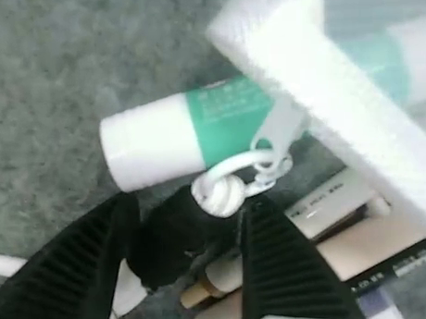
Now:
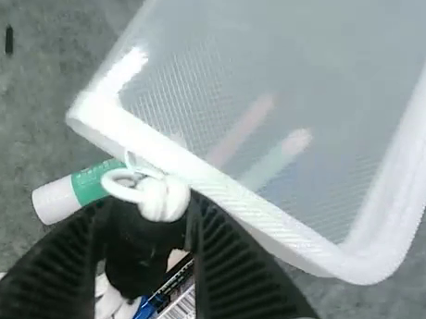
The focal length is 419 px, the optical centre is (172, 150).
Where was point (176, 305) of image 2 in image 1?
out of view
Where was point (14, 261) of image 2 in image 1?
[38, 228]
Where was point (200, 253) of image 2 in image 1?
on the gripper
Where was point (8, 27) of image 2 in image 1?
out of view
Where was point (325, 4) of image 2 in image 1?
out of view
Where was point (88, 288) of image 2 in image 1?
on the gripper
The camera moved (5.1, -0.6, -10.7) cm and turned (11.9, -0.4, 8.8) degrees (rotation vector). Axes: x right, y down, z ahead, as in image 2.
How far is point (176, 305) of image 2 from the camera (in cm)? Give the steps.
Same point in image 1: out of view, so can't triangulate
Estimated depth ≈ 22.1 cm
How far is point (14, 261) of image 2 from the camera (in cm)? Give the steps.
Same point in image 1: (38, 228)
Lens distortion: small
Without the rotation = (38, 228) rotated by (-11.9, 0.4, -8.8) degrees = (53, 344)
Shift in y = 344 − 261 = 83 px
Pixels from centre = 344 − 150 = 194 px
Depth = (focal length × move down − pixels from centre × move ahead) ÷ shift = (419 × (-0.6) − 194 × (-10.7)) ÷ 83 = (-251.4 − (-2075.8)) ÷ 83 = 1824.4 ÷ 83 = 22.0 cm
